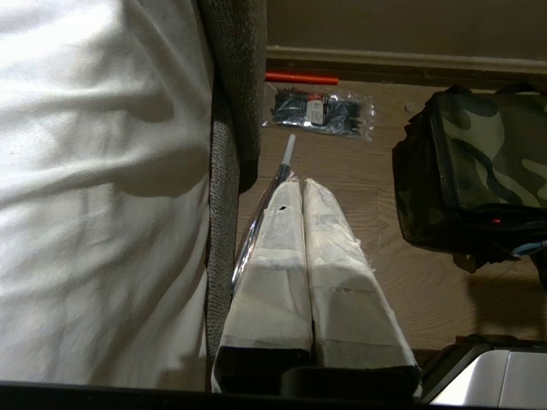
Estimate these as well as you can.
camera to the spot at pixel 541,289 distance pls That's 67.1 cm.
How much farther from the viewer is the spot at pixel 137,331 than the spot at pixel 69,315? Estimated 5.7 cm.
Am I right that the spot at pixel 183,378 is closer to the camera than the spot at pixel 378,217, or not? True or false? true
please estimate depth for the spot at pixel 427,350 That's 64.0 cm.
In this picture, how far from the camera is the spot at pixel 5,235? Close to 11.7 cm.
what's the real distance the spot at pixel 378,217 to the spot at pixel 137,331 Straight line: 58.6 cm.
